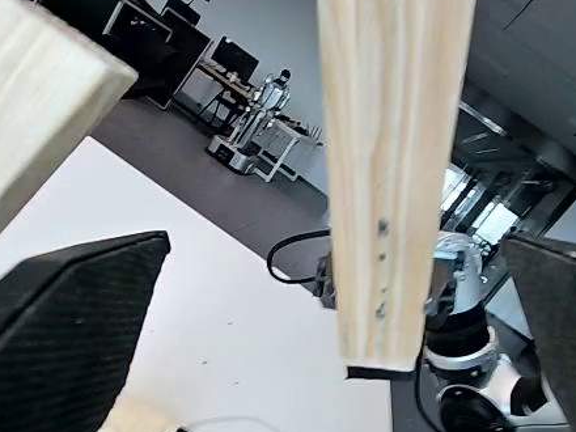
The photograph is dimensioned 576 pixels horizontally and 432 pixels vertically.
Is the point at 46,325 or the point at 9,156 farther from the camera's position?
the point at 9,156

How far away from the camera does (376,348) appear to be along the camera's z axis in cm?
15.0

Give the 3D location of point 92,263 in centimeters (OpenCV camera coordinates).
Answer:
(-3.3, 0.8, 7.2)

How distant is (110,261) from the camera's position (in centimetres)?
7.8

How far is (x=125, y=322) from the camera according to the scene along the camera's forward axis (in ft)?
0.27

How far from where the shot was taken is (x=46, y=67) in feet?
0.38

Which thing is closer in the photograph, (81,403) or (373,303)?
(81,403)

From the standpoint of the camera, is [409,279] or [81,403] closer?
[81,403]

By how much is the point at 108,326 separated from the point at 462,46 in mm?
96

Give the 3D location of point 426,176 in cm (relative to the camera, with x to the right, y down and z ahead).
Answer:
(3.9, -1.1, 10.9)

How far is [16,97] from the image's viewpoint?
0.12 m

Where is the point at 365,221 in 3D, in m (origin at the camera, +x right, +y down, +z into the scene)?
(0.023, 0.002, 0.117)

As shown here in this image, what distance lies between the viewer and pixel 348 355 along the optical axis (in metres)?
0.16

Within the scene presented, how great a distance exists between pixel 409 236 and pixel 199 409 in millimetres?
318

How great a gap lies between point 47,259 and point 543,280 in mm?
92

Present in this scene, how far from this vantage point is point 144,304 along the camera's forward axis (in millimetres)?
94

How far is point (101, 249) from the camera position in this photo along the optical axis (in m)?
0.08

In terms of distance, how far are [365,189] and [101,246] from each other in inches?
2.67

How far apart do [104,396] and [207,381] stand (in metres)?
0.35

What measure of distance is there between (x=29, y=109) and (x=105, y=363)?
80 millimetres

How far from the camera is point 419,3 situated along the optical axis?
8.4 cm
